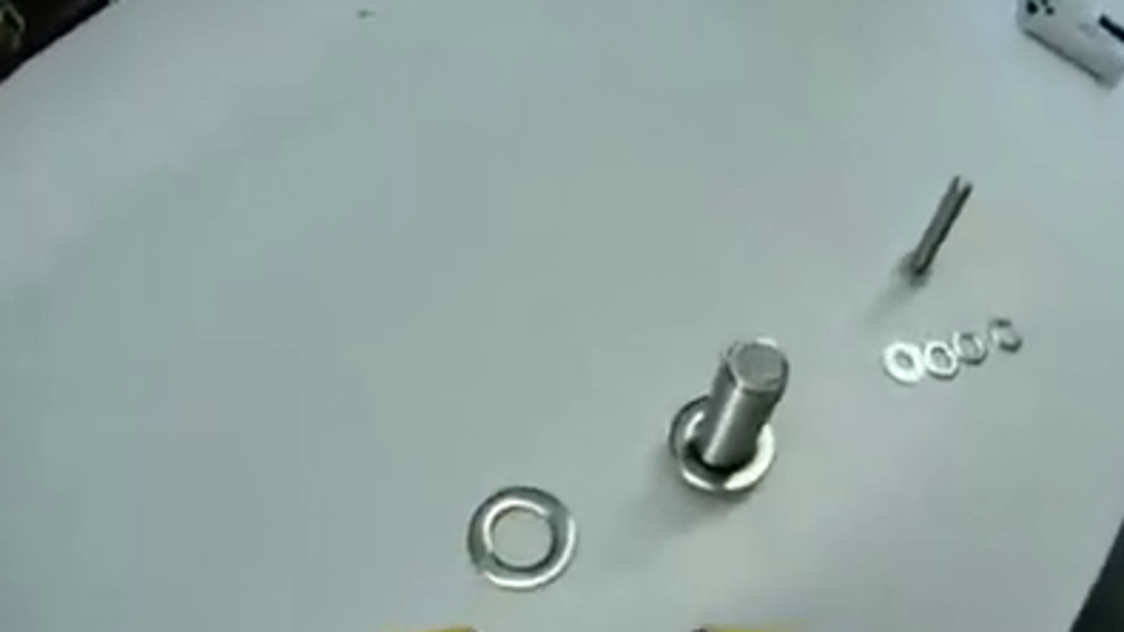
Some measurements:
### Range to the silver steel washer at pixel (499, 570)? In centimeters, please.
19.4 centimeters

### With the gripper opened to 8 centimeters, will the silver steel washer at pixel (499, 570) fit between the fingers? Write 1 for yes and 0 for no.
1

